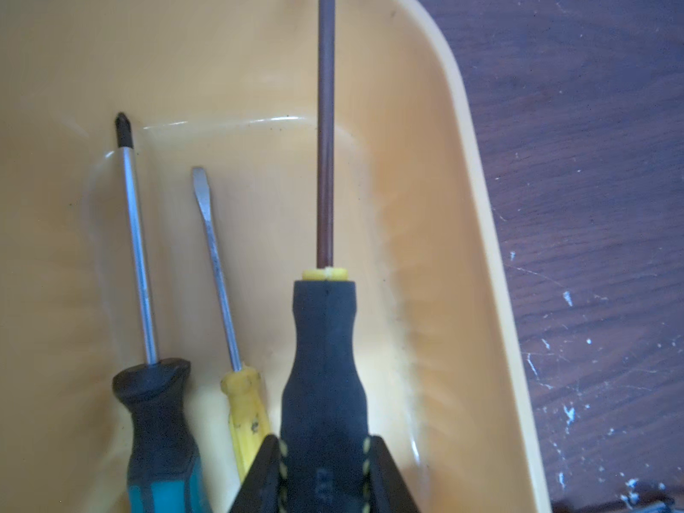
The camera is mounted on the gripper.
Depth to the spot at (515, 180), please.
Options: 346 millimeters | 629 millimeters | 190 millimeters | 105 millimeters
190 millimeters
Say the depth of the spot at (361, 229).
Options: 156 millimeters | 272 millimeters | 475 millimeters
156 millimeters
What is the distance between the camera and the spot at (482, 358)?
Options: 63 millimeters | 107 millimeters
107 millimeters
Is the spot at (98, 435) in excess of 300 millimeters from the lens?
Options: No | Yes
No
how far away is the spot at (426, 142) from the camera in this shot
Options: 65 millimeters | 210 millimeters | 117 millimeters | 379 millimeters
117 millimeters
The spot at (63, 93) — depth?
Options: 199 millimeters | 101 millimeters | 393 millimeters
101 millimeters
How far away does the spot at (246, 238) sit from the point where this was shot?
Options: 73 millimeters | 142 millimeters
142 millimeters
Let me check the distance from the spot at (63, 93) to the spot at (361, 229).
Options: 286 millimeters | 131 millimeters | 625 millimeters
131 millimeters
